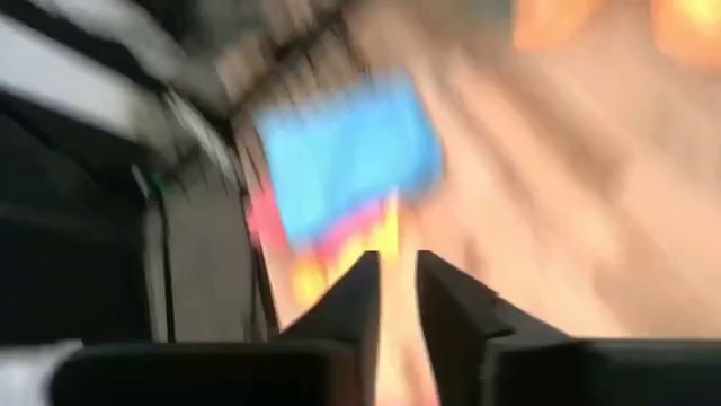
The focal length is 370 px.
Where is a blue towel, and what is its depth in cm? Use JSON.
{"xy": [352, 146], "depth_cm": 40.8}
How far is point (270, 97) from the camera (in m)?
0.62
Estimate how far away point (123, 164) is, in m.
0.70
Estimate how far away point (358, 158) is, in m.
0.41
